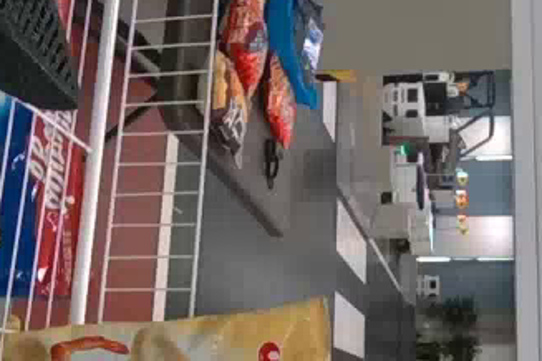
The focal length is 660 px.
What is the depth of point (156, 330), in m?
0.428
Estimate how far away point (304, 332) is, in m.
0.433
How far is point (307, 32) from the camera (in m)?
1.744
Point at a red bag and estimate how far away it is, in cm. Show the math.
Position in the image: (279, 90)
Opposite edges: (280, 63), (280, 143)
Span in pixels = 143 − 63 = 80 px
True span ≈ 19.7 cm
Distance = focal length × true span ÷ span in pixels = 660 × 19.7 ÷ 80 = 162.5 cm
